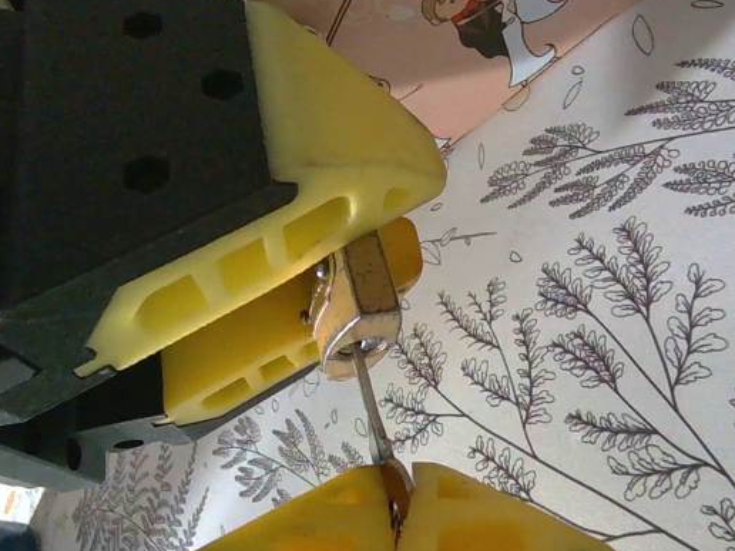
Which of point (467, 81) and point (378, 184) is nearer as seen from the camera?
point (378, 184)

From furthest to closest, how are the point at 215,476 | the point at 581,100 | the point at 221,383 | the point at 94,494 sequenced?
the point at 94,494, the point at 215,476, the point at 581,100, the point at 221,383

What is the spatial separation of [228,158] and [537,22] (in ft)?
0.33

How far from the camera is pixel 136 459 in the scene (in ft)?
0.89

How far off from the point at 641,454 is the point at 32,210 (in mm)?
102

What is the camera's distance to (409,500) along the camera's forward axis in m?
0.08

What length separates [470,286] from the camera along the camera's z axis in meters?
0.14

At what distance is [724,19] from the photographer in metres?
0.11

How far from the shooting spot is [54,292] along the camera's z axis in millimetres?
63

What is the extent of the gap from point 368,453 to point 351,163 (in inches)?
3.79

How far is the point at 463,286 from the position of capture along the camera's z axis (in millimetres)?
145

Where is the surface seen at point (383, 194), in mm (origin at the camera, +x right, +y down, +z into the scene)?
(3, -13, 89)

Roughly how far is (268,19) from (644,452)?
0.10 meters

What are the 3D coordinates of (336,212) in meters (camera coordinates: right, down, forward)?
(-0.005, -0.010, 0.088)

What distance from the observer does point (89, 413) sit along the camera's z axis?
0.11 m

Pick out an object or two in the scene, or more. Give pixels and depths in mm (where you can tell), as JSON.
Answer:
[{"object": "pink box", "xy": [497, 17], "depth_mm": 133}, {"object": "small metal padlock", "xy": [356, 308], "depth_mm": 90}, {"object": "desk", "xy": [668, 373], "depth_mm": 98}, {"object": "thin key", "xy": [372, 422]}]

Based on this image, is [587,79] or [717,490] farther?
[587,79]

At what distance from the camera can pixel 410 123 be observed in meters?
0.10
